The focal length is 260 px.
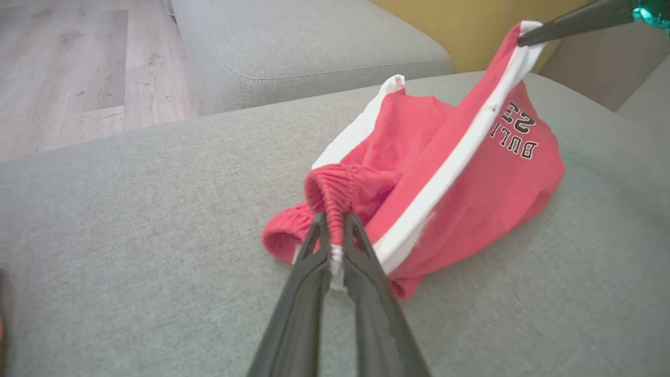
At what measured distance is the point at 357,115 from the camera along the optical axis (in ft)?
0.98

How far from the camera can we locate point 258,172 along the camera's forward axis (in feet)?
0.72

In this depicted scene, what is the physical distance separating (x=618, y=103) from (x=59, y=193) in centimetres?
116.3

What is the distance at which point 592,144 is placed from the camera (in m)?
0.32

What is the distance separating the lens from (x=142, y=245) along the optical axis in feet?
0.54

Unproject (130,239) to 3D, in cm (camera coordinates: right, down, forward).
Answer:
(-13.7, 2.6, 16.7)

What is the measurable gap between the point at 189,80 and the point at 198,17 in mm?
484

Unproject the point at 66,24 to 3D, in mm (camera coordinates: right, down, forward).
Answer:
(-1465, -961, 1279)

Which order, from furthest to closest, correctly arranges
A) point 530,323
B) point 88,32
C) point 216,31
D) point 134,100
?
point 88,32
point 134,100
point 216,31
point 530,323

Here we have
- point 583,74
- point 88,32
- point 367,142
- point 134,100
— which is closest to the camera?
point 367,142

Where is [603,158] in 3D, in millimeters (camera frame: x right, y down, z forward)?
(332, -52, 302)

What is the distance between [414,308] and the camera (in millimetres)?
158

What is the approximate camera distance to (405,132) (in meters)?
0.26

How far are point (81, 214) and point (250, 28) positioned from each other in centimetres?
48.1

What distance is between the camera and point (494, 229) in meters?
0.18

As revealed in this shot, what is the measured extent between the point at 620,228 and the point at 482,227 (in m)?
0.17

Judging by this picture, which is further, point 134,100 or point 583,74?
point 134,100

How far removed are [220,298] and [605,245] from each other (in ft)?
1.01

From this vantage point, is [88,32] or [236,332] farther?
[88,32]

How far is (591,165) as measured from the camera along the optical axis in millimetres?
285

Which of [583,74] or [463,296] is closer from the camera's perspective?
[463,296]

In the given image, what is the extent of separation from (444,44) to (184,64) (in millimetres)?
1052

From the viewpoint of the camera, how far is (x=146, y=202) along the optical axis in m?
0.19
